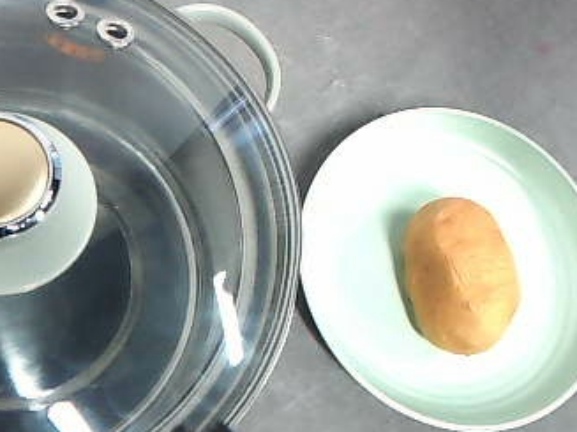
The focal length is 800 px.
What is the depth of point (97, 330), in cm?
43.3
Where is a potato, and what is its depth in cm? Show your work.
Location: (461, 277)
Edges: (441, 200), (479, 351)
Size in pixels = sqrt((479 - 441)^2 + (351 - 200)^2) = 156 px
Real size: about 9.1 cm
Depth = focal length * real size / size in pixels = 800 * 9.1 / 156 = 46.7 cm
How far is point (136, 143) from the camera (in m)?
0.428
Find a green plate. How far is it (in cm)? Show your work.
Location: (413, 157)
Edges: (456, 110), (456, 429)
Size in pixels = 429 - 110 = 319 px
Real size: about 20.9 cm
Depth = focal length * real size / size in pixels = 800 * 20.9 / 319 = 52.4 cm
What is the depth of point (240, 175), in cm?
36.7
